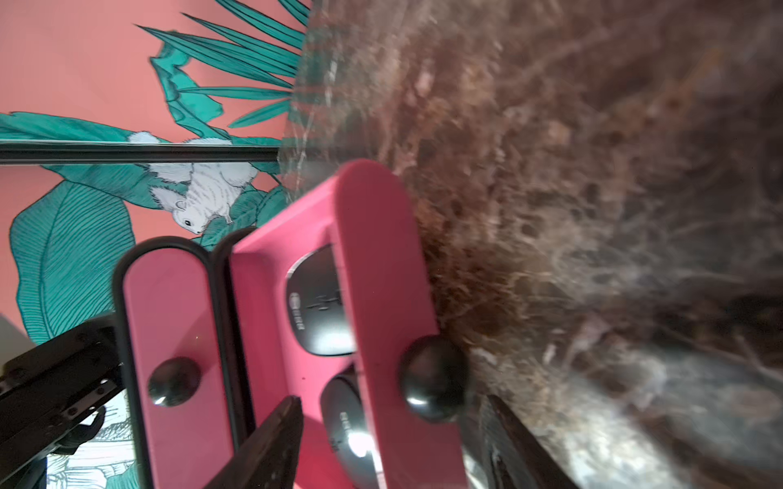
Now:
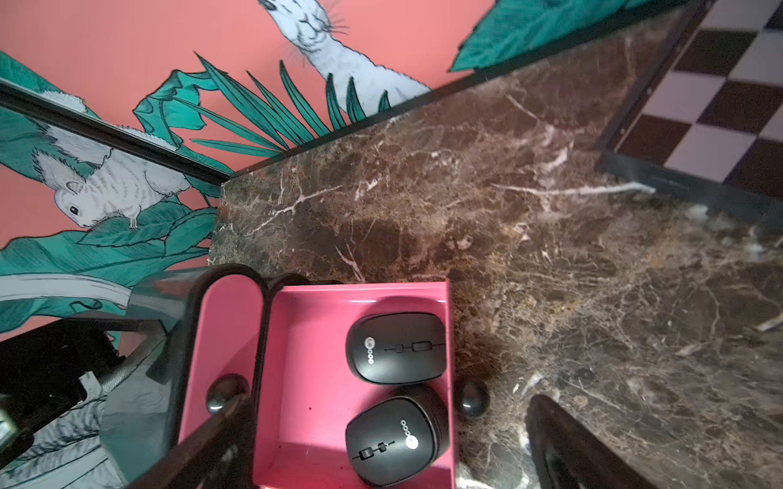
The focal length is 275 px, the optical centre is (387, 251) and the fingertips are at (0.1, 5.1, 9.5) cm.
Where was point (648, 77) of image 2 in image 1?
out of view
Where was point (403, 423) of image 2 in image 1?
[345, 417]
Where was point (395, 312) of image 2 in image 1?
[313, 251]
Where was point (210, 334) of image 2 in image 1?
[145, 319]
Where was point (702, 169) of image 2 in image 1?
out of view
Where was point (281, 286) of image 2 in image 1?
[229, 247]
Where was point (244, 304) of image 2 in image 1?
[180, 278]
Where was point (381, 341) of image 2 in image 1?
[306, 297]
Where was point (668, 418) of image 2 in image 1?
out of view
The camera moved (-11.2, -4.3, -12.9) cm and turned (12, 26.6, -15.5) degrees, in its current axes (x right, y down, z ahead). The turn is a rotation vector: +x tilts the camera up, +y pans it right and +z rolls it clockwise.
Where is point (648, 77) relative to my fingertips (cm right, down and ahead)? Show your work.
Same point in image 1: out of view, so can't triangulate
Estimated depth ≈ 18.6 cm
Right of the camera ≈ 17.7 cm
Down from the camera ≈ -11.1 cm
From the fingertips = (right, down, depth) - fingertips = (17.7, -11.1, 18.6) - (0.1, 5.1, 9.5) = (17.6, -16.2, 9.1) cm
Would closing now pinch that exact spot? no
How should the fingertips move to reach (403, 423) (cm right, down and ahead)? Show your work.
Same point in image 1: (345, 417)
Lens distortion: small
Without the rotation = (345, 417) rotated by (-12, -26.6, 15.5) degrees = (83, 528)
Parallax in x = 83 - 403 = -320 px
Pixels from centre = 83 - 387 = -304 px
Depth = (focal length × move right - pixels from centre × move ahead) / parallax = (275 × (-11.2) - (-304) × (-12.9)) / (-320) = (-3080 - 3921.6) / (-320) = -7001.6 / (-320) = 21.9 cm
Right of the camera ≈ 1.3 cm
Down from the camera ≈ 12.8 cm
From the fingertips = (right, down, depth) - fingertips = (1.3, 12.8, 21.9) - (0.1, 5.1, 9.5) = (1.2, 7.7, 12.4) cm
Would closing now pinch that exact spot? no
